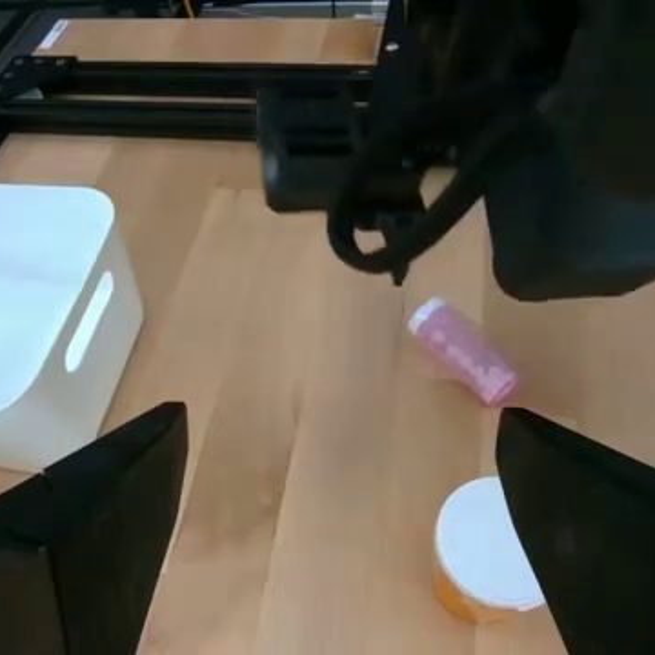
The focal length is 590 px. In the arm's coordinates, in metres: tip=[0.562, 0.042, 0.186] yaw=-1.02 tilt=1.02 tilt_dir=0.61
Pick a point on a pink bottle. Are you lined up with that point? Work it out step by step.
Pink bottle: pixel (459, 350)
Going straight down, the gripper lands at: (354, 643)
Error right in the picture ≈ 0.065 m
Error up in the picture ≈ 0.137 m
Picture right, in the arm's axes = (cos(yaw), sin(yaw)) = (cos(-1.02), sin(-1.02)) = (0.523, -0.852)
Picture up, in the arm's axes = (-sin(yaw), cos(yaw)) = (0.852, 0.523)
Move = error right × picture right + error up × picture up = 0.065 × (0.523, -0.852) + 0.137 × (0.852, 0.523) = (0.151, 0.016) m
Target = tip + move = (0.562, 0.042) + (0.151, 0.016) = (0.713, 0.058) m
Length of the move = √(0.151² + 0.016²) = 0.152 m
Lined up (within 0.02 m)? 0.152 ≥ 0.02, so no
